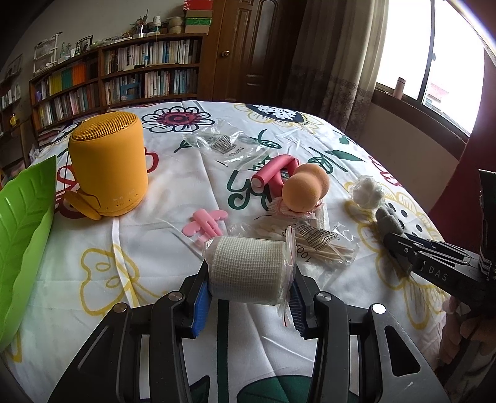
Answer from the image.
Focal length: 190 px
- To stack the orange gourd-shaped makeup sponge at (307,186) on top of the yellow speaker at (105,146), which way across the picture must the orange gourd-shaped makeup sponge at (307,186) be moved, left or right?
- left
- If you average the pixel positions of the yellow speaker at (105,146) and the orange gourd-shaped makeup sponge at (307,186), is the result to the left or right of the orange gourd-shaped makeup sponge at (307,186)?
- left
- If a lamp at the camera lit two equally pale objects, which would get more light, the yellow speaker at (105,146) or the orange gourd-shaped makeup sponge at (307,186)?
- the yellow speaker
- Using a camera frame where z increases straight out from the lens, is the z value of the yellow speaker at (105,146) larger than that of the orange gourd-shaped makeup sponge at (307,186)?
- no
